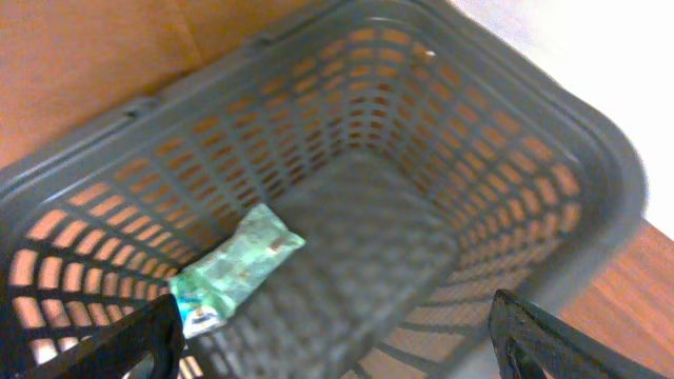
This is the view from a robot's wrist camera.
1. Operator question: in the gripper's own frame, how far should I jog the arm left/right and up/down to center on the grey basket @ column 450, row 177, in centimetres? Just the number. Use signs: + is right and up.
(13.7, -9.7)
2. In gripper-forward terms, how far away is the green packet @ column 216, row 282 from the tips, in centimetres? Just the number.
25.2
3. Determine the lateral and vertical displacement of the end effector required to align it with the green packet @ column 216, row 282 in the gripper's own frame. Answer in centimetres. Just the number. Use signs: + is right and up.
(-14.8, -21.2)
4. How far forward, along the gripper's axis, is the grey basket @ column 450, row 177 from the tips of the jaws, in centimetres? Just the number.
31.1
